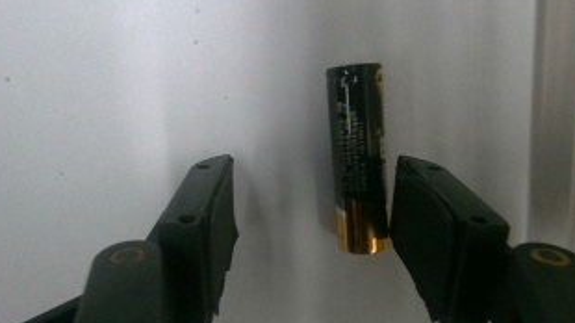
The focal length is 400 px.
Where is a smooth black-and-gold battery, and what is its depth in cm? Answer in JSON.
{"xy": [355, 80], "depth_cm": 9.8}
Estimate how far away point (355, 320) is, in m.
0.126
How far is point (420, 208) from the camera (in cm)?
8.3
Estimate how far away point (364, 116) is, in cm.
10.0
